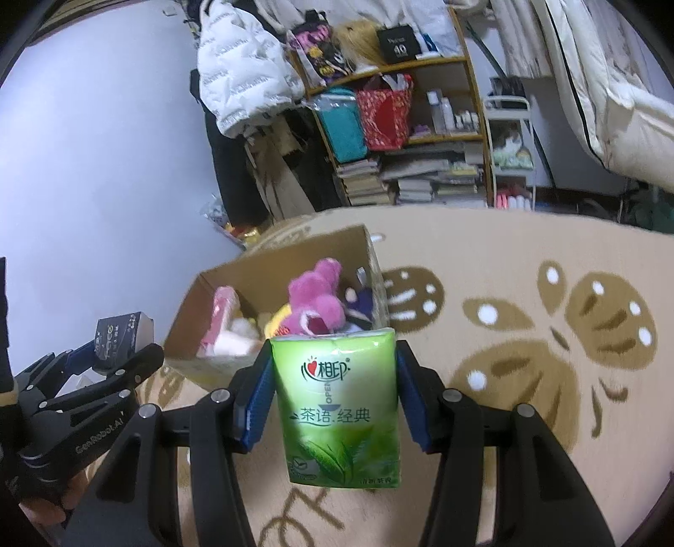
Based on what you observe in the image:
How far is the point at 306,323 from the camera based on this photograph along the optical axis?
0.731ft

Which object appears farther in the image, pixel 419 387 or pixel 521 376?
pixel 521 376

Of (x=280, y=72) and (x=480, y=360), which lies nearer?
(x=480, y=360)

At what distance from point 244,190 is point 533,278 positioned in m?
1.134

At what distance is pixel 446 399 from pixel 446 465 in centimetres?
2.6

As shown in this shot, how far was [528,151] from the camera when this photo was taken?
0.772 metres

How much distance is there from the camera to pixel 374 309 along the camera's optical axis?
19.6cm

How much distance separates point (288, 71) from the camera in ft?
2.506

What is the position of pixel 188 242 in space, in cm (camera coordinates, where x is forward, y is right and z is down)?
(115.2, -74.8, -18.7)

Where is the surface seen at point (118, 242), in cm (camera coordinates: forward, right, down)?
(84.7, -97.2, -16.3)

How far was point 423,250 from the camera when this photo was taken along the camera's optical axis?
0.392 m

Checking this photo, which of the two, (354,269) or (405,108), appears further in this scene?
(405,108)

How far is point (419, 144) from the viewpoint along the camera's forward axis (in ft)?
3.155

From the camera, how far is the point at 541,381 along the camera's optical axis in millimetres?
189

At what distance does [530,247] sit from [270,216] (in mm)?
1132

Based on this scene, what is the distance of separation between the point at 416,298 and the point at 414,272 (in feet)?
0.164

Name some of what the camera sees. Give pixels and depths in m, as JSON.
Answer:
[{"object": "box", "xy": [198, 303], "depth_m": 0.324}, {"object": "green tissue pack", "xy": [337, 404], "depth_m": 0.093}]

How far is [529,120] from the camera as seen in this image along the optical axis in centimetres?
64.2
